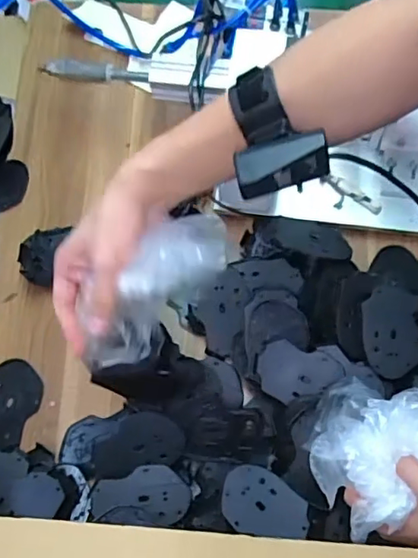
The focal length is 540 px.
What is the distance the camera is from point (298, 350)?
62.5 centimetres

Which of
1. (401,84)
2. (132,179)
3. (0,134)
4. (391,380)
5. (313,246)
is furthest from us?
(0,134)

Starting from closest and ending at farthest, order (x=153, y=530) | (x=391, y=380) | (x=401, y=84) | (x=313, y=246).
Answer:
(x=153, y=530), (x=401, y=84), (x=391, y=380), (x=313, y=246)

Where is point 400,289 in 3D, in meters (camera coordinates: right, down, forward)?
(0.236, 0.016, 0.668)

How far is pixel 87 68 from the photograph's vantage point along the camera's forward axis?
0.774m

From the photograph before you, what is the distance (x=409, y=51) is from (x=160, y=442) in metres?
0.443

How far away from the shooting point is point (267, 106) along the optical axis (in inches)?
17.00

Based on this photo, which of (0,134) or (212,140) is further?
(0,134)

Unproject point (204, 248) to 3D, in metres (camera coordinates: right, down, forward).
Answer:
(-0.003, -0.022, 0.466)

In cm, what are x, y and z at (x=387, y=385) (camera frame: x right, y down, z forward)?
(21.6, 13.0, 63.4)

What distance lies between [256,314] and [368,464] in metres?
0.262

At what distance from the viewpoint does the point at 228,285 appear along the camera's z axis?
0.693 meters

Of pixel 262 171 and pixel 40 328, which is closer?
pixel 262 171

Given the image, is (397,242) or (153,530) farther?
(397,242)

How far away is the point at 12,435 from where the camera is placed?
25.84 inches

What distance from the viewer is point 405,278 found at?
0.709 m

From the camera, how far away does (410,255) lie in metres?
0.740

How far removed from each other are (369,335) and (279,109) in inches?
12.48

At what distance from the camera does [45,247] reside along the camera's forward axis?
0.729 metres

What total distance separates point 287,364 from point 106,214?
0.918 feet

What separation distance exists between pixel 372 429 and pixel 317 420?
0.415ft

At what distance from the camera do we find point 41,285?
72.0cm

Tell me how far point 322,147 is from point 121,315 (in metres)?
0.219
